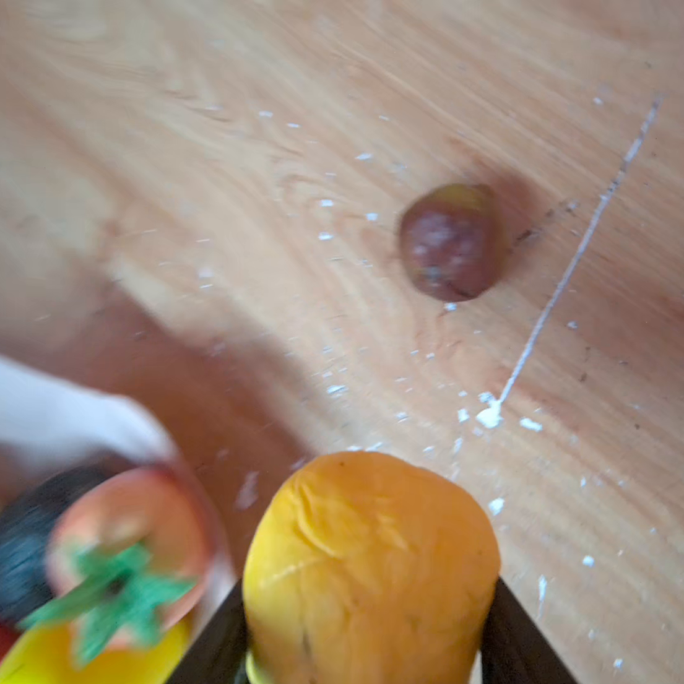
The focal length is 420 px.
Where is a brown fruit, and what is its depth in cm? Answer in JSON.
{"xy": [450, 228], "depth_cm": 18.1}
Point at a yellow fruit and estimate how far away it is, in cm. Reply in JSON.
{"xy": [372, 561], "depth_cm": 7.5}
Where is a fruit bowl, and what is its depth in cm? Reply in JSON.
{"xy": [8, 424], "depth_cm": 22.0}
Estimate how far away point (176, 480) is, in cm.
17.8
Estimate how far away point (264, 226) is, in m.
0.244
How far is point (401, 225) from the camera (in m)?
0.195
